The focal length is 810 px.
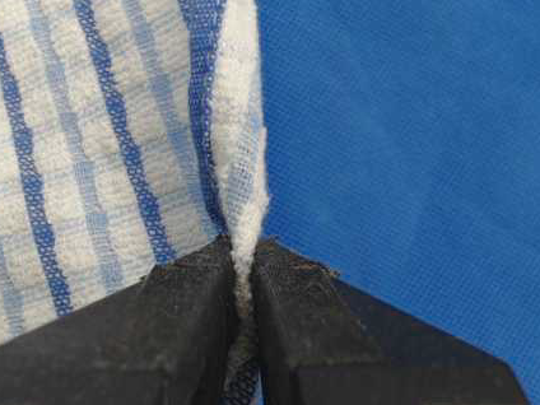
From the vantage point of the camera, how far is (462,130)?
0.221 meters

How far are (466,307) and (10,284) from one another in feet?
0.381

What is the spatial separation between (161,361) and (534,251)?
0.502 feet

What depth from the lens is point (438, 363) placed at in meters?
0.089

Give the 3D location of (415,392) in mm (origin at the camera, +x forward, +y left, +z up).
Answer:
(79, -14, -18)

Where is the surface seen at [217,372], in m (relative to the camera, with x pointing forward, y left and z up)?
(0.130, 0.009, -0.028)

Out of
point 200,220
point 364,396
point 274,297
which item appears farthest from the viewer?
point 200,220

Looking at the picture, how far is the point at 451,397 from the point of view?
7.7cm

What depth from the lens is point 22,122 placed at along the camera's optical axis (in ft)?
0.666

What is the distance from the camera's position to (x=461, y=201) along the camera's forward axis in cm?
21.8

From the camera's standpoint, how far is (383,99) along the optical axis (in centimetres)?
22.1

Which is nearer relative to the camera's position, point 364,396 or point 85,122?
point 364,396

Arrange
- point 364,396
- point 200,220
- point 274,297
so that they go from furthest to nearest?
point 200,220
point 274,297
point 364,396

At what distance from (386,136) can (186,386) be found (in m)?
0.136

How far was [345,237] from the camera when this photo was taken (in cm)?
21.3

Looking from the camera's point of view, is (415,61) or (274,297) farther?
(415,61)

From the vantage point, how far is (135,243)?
0.199 m

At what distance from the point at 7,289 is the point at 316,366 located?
0.431 ft

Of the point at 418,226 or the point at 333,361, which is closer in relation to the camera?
the point at 333,361

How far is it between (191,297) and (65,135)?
0.104 meters

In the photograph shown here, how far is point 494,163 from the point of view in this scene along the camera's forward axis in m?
0.221

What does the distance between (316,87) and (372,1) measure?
0.029m

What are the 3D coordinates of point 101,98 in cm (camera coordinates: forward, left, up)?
(20.3, 4.2, 2.6)
